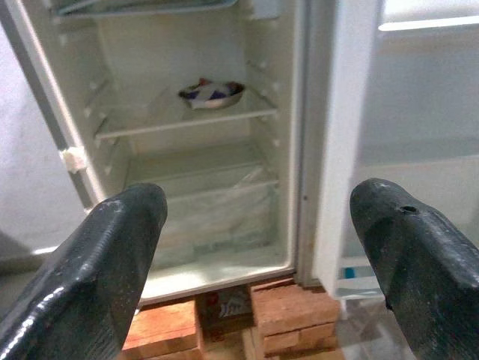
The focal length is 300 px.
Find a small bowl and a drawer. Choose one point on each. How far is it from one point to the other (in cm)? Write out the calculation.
Small bowl: at (212, 92), depth ~ 71.0 cm
Drawer: at (210, 210), depth ~ 78.4 cm
Offset across the image ~ 28.2 cm
Depth offset = 78.4 - 71.0 = 7.4 cm
Straight-line distance = sqrt(offset across the image**2 + depth offset**2) = sqrt(28.2**2 + 7.4**2) = 29.2 cm
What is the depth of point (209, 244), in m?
0.850
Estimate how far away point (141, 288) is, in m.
0.081
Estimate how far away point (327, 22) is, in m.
0.465
